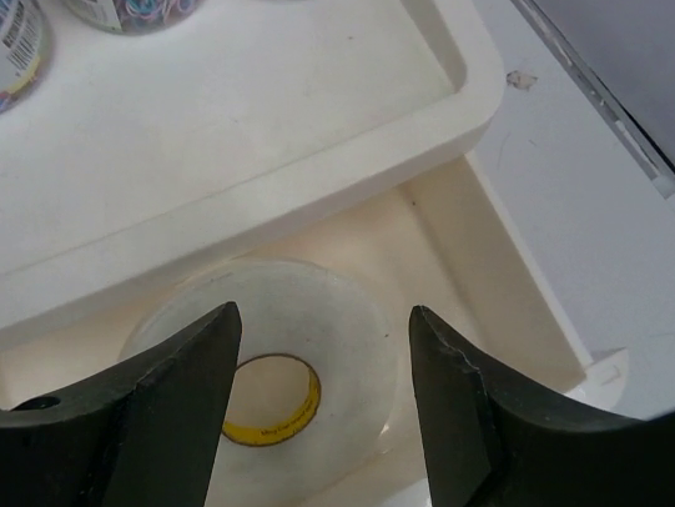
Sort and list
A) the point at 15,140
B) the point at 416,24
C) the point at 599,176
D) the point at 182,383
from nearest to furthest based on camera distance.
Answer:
the point at 182,383, the point at 15,140, the point at 416,24, the point at 599,176

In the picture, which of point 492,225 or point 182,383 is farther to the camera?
point 492,225

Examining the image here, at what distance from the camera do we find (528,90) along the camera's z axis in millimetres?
483

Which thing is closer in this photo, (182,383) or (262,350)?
(182,383)

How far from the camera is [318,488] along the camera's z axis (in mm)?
198

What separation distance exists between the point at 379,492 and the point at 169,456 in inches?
3.95

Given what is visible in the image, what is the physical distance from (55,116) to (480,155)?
0.370 metres

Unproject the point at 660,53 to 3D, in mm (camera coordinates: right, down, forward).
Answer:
(299, -186, 446)

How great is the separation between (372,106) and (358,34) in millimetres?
33

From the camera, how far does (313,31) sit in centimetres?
19.1

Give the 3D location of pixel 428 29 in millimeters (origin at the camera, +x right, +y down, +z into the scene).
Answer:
(35, -87, 189)

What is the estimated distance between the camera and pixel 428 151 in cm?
17.1

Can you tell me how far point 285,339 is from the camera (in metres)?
0.188

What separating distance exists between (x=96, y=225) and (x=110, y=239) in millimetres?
15

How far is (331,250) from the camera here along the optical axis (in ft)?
0.801

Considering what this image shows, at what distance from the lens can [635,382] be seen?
1.312 ft

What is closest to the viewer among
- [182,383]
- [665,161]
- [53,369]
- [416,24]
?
[182,383]

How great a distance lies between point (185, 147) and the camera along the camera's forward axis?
173 millimetres

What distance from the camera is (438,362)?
4.14 inches

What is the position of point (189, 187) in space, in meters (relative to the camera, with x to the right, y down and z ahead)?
(-0.051, -0.022, 0.168)

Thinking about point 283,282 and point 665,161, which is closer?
point 283,282

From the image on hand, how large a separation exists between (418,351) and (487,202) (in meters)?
0.083

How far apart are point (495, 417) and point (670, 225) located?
480mm
